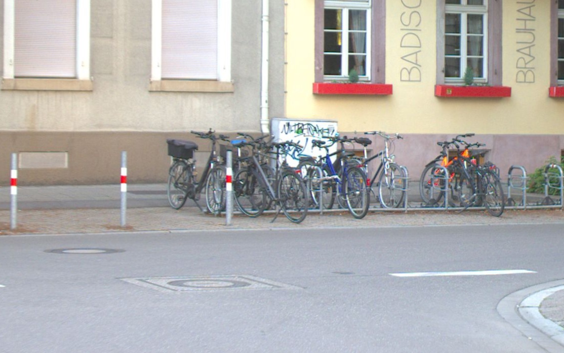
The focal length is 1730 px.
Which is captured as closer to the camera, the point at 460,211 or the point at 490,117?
the point at 460,211

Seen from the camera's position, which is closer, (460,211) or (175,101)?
(460,211)

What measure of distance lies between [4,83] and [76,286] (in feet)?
44.1

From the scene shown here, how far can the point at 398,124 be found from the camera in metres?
30.7

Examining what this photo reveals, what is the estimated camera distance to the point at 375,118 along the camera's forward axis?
100 ft

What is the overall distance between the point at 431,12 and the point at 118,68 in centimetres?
599

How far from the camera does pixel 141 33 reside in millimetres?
28617

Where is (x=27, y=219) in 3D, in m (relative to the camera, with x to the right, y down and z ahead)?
(-3.46, 0.57, 23.68)

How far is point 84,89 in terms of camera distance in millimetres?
28218

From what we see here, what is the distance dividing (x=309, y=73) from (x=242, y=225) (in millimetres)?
7601

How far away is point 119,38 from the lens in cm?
2846

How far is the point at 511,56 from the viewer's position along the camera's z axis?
1249 inches

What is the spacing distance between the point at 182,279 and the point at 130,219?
8400 mm

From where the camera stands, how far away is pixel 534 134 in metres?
32.0

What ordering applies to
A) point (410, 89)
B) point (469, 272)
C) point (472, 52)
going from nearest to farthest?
point (469, 272) → point (410, 89) → point (472, 52)

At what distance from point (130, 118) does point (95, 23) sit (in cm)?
165

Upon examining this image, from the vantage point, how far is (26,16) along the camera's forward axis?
27788 millimetres

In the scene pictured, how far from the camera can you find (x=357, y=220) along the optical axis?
24.1 metres

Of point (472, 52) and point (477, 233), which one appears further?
point (472, 52)

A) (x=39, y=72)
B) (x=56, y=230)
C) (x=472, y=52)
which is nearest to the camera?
(x=56, y=230)

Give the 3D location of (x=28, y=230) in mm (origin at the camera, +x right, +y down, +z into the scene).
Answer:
(-3137, 653, 21569)

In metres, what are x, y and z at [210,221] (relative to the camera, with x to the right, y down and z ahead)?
(-0.95, 0.60, 23.24)

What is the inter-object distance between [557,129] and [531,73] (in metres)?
1.17
